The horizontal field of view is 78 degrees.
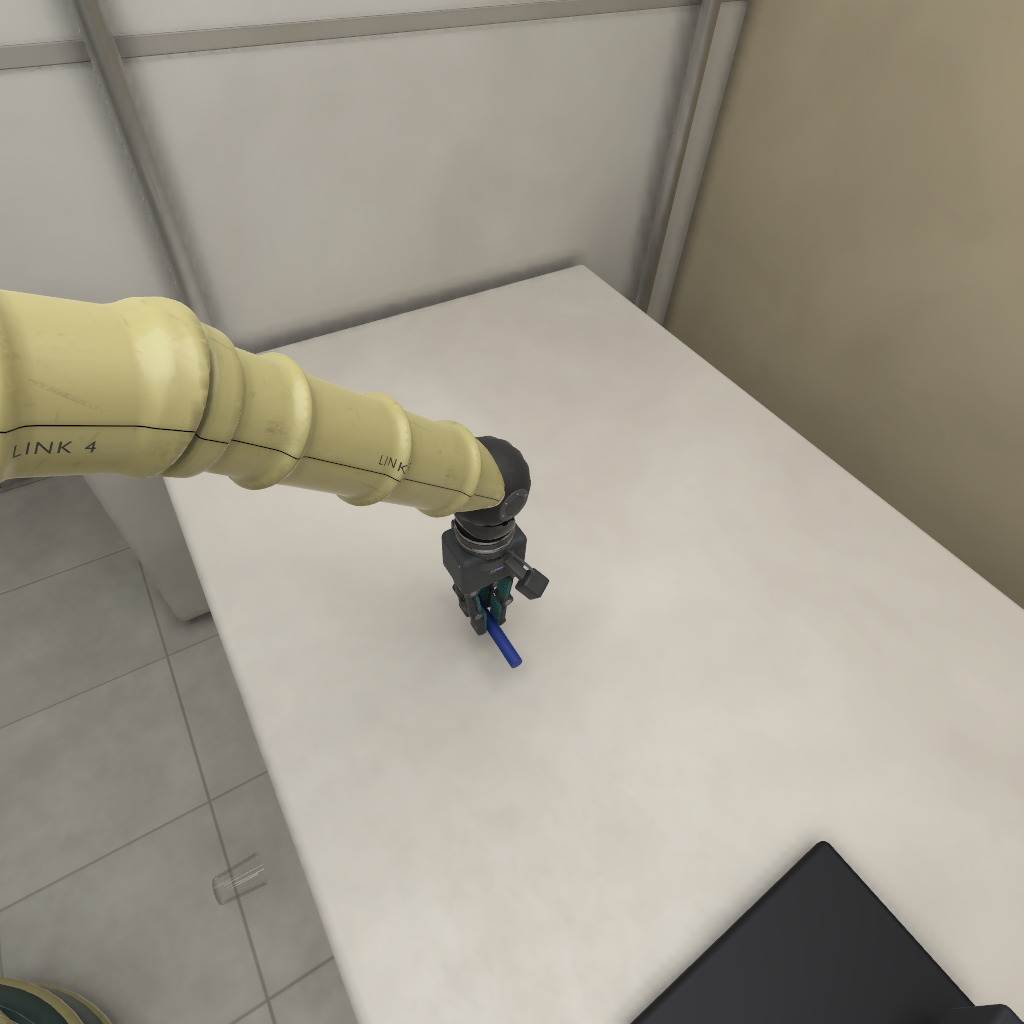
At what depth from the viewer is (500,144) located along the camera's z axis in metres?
1.213

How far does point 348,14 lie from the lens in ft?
3.107

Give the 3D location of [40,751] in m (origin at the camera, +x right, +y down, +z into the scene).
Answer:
(-1.060, 0.538, 1.422)

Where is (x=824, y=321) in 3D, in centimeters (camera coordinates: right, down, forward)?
(69.5, -42.4, 140.7)

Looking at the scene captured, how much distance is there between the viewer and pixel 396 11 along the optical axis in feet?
3.205

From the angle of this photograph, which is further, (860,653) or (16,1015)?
(16,1015)

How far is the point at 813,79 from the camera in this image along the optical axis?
1.235 meters

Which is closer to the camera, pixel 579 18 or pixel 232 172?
pixel 232 172

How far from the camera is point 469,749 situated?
0.738 metres

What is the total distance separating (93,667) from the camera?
1558mm

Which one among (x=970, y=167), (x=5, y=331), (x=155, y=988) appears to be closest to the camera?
(x=5, y=331)

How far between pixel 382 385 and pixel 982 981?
1122 mm

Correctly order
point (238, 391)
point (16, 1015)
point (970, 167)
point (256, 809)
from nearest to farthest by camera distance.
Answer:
point (238, 391), point (16, 1015), point (970, 167), point (256, 809)

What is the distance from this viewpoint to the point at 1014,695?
819 mm

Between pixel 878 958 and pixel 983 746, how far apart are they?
1.026ft

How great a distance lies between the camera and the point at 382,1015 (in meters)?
0.577

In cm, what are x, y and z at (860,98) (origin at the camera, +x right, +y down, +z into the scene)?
(64.7, -76.8, 117.5)

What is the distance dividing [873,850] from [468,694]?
0.479 meters

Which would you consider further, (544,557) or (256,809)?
(256,809)

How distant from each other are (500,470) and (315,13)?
823 millimetres

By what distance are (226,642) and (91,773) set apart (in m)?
0.907

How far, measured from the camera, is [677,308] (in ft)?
5.846

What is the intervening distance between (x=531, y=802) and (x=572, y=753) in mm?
74
